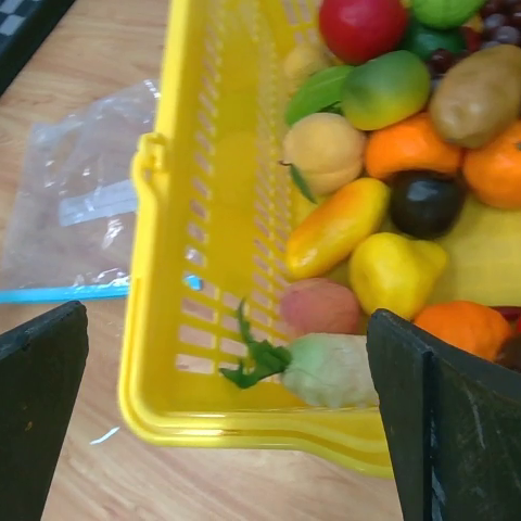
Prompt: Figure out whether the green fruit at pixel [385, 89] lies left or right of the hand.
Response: right

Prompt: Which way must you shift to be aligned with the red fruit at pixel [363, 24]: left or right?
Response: right

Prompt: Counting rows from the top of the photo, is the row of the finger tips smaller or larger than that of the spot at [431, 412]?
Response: smaller

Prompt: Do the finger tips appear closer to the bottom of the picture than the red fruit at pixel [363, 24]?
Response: yes

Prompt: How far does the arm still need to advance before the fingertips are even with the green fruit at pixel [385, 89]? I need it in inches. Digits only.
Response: 10.5

